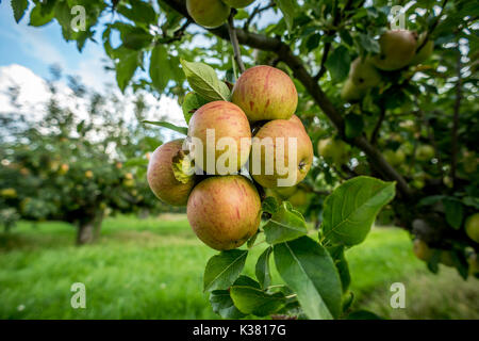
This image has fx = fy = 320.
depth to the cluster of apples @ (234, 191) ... 12 in
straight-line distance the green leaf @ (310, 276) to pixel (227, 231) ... 3 in
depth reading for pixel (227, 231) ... 12 in
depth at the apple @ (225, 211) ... 11 in
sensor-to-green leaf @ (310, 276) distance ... 10 in
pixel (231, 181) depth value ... 12 in
